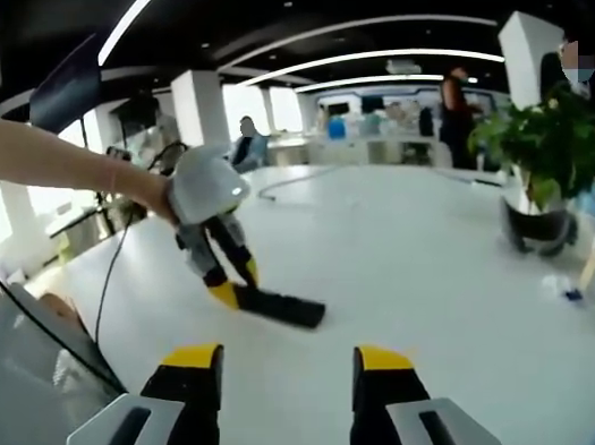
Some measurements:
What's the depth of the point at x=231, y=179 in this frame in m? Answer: about 0.242 metres
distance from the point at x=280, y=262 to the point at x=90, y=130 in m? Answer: about 3.679 metres
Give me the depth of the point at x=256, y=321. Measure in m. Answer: about 0.282 metres
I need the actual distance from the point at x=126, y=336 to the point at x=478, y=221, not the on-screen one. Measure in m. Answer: about 0.708 metres
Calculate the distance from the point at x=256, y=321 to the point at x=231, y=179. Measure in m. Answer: about 0.175 metres
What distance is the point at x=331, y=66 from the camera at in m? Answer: about 4.170 metres
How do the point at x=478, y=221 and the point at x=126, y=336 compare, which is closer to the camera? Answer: the point at x=126, y=336
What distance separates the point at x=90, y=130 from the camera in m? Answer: about 2.247 metres
